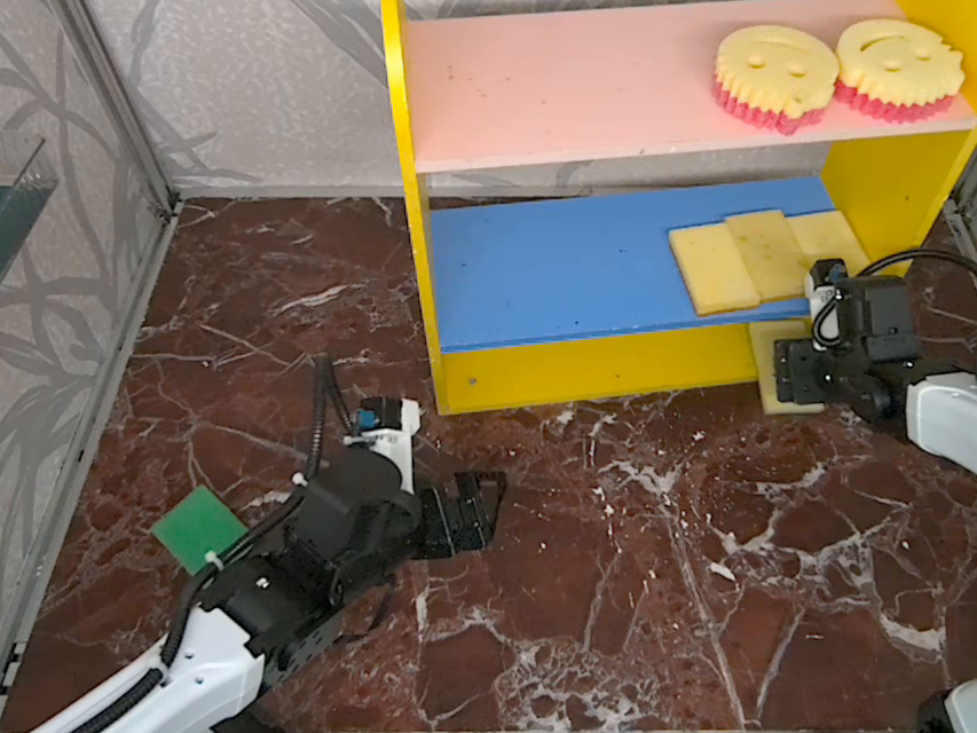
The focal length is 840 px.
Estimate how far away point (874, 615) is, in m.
0.860
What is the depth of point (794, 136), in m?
0.715
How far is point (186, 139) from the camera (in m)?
1.202
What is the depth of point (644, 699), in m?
0.807
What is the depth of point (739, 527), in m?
0.921
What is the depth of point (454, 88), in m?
0.754
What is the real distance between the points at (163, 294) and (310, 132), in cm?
30.0
